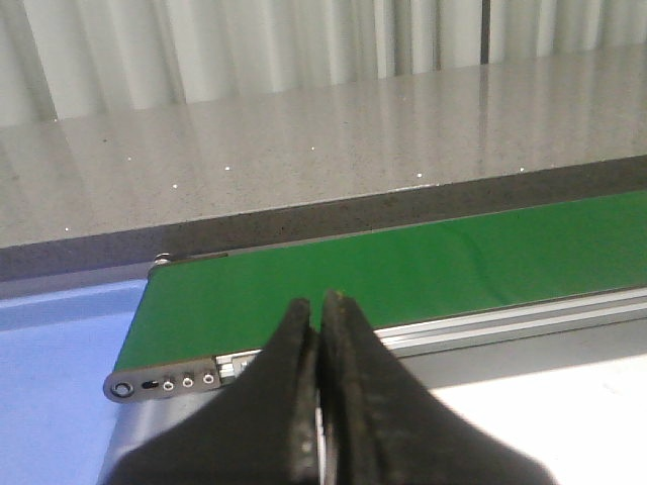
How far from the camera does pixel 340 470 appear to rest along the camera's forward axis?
83 millimetres

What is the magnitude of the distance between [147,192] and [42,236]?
13.1 cm

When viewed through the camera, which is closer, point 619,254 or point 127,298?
point 619,254

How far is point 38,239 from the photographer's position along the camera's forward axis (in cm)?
52.8

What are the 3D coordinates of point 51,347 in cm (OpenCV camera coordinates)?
(-27.9, 13.0, 51.1)

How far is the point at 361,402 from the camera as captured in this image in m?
0.07

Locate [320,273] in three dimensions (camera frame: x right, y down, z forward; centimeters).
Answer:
(-0.3, 4.9, 45.2)

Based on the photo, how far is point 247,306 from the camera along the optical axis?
0.42 metres

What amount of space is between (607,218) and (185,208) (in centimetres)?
43.7

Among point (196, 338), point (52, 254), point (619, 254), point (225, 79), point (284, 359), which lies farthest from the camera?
point (225, 79)

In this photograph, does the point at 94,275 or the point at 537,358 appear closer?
the point at 537,358

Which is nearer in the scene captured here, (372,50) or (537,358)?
(537,358)

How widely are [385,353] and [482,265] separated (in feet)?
1.20

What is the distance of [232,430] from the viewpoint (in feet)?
0.21

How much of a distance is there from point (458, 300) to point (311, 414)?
1.073 ft

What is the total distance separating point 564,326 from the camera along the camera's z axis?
393 mm

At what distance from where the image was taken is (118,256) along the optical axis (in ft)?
1.77

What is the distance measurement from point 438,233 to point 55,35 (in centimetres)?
92.0

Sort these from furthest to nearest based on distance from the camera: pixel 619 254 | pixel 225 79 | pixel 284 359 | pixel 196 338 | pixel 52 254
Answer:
pixel 225 79 > pixel 52 254 > pixel 619 254 > pixel 196 338 > pixel 284 359

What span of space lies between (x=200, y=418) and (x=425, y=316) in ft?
1.07

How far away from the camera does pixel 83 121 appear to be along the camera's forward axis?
105.8 centimetres

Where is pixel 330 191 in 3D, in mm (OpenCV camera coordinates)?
(6, -33, 562)

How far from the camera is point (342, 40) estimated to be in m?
1.09
